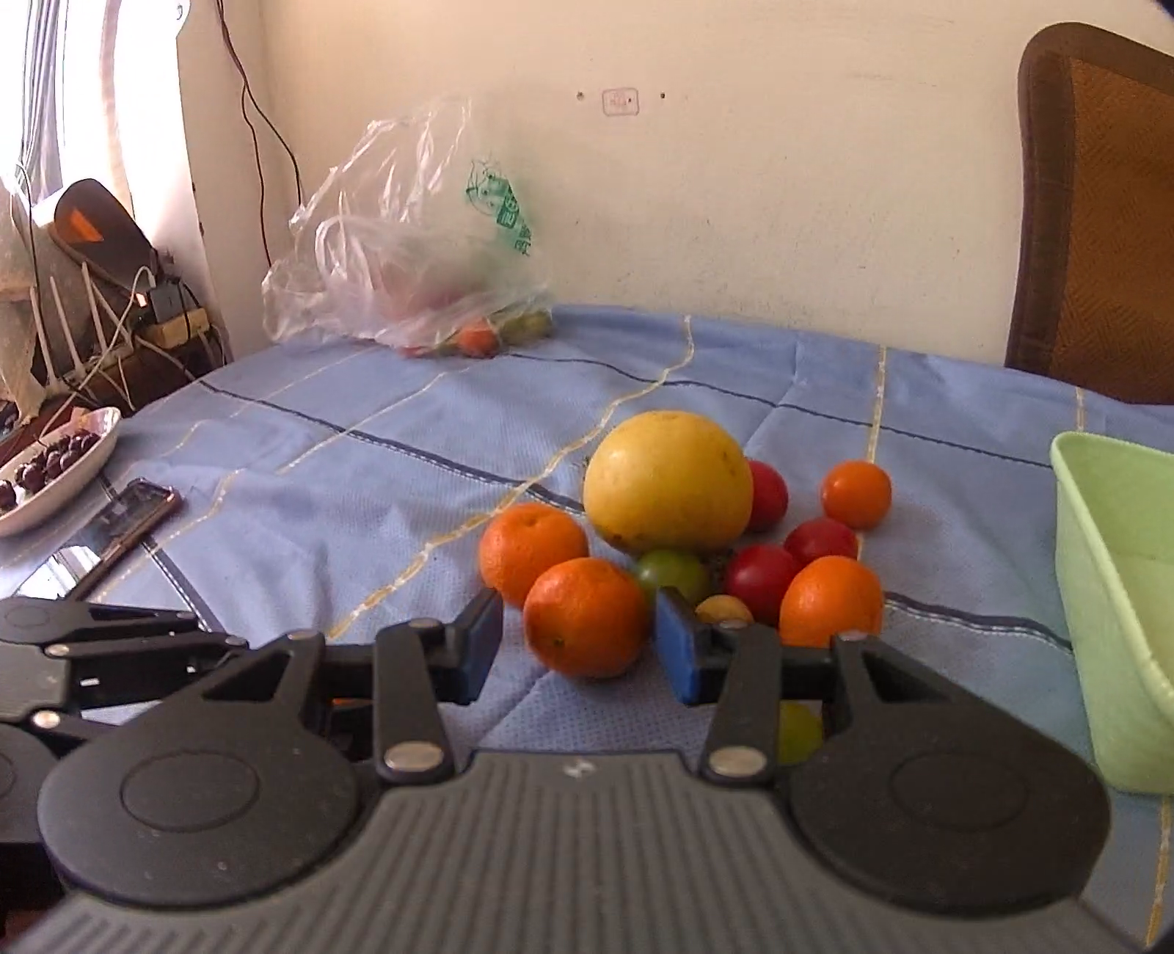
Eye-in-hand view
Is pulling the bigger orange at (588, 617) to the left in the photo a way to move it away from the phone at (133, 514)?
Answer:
no
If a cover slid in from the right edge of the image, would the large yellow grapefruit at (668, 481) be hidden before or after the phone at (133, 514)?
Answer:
before
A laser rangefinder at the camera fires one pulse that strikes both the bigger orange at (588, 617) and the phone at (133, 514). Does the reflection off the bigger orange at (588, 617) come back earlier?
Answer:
yes
